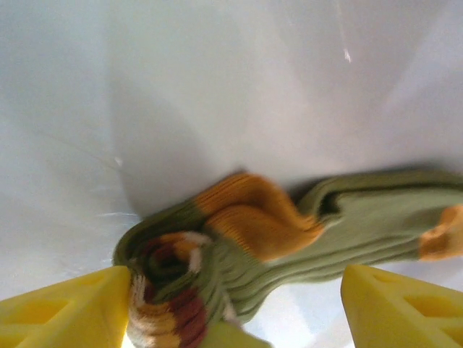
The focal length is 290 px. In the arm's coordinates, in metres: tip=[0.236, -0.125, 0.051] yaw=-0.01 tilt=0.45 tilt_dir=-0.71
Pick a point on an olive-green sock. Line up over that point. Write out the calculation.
Olive-green sock: pixel (362, 217)
Going straight down, the gripper lands at: (208, 210)
Error right in the picture ≈ 0.079 m
Error up in the picture ≈ -0.028 m
Picture right, in the arm's axes = (cos(yaw), sin(yaw)) = (cos(-0.01), sin(-0.01)) = (1.000, -0.010)
Picture up, in the arm's axes = (-sin(yaw), cos(yaw)) = (0.010, 1.000)
Move = error right × picture right + error up × picture up = 0.079 × (1.000, -0.010) + (-0.028) × (0.010, 1.000) = (0.079, -0.029) m
New position = tip + move = (0.236, -0.125) + (0.079, -0.029) = (0.315, -0.154) m
Distance to move = √(0.079² + (-0.029)²) = 0.084 m
Lined up already (within 0.02 m)? 0.084 ≥ 0.02, so no
